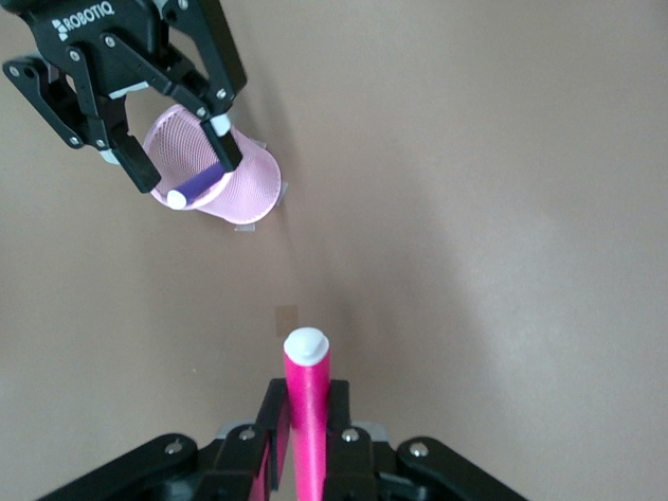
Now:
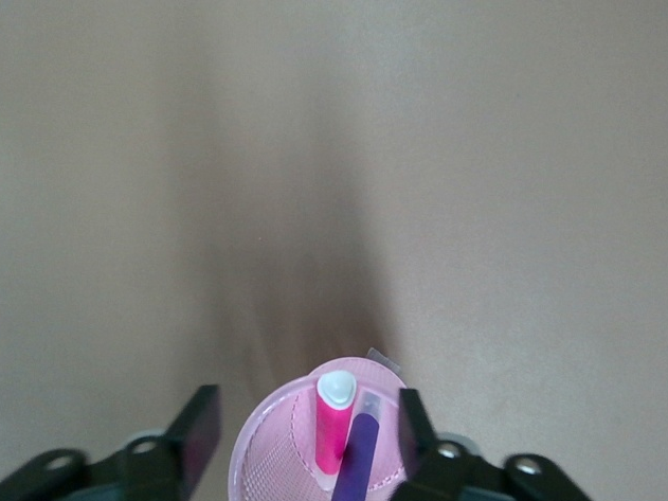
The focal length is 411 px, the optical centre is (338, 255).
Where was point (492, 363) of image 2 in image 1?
[318, 127]
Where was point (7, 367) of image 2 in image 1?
[59, 207]
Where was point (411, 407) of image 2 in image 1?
on the gripper
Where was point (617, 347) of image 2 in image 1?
[391, 96]
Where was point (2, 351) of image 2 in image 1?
[55, 200]
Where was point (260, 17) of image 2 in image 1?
out of view
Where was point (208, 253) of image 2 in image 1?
[153, 112]
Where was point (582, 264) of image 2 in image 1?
[364, 52]
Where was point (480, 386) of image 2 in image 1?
[313, 142]
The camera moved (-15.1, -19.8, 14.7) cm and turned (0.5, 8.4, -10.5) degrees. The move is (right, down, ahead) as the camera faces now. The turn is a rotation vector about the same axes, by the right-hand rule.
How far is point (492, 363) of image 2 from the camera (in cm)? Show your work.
Same point in image 1: (318, 127)
Lens distortion: small
With the camera's turn undone = (318, 127) rotated by (-0.5, -8.4, 10.5) degrees = (281, 122)
Parallax in y = 122 - 363 = -241 px
Pixels from centre = 122 - 255 = -133 px
Depth = (focal length * move down - pixels from centre * move ahead) / parallax = (411 * (-19.8) - (-133) * 14.7) / (-241) = (-8137.8 - (-1955.1)) / (-241) = -6182.7 / (-241) = 25.7 cm
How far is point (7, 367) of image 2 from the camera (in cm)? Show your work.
Same point in image 1: (59, 207)
Lens distortion: small
With the camera's turn undone = (59, 207) rotated by (-0.5, -8.4, 10.5) degrees = (-23, 143)
Parallax in y = 143 - 367 = -224 px
Pixels from centre = 143 - 255 = -112 px
Depth = (focal length * move down - pixels from centre * move ahead) / parallax = (411 * (-19.8) - (-112) * 14.7) / (-224) = (-8137.8 - (-1646.4)) / (-224) = -6491.4 / (-224) = 29.0 cm
